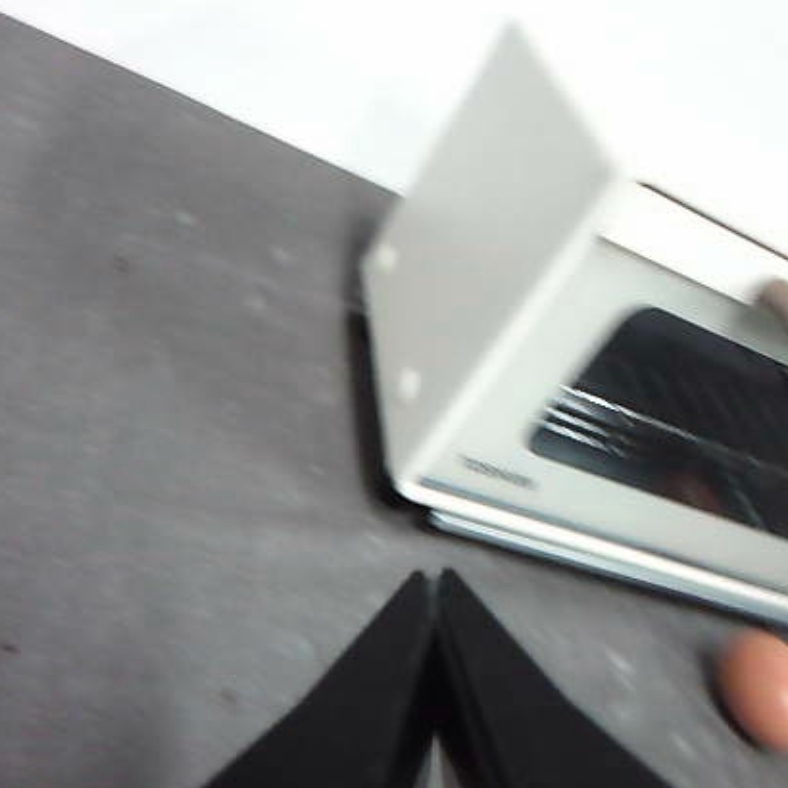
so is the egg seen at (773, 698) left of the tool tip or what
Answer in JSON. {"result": false}
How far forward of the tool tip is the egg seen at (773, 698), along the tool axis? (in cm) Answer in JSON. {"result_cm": 24.0}
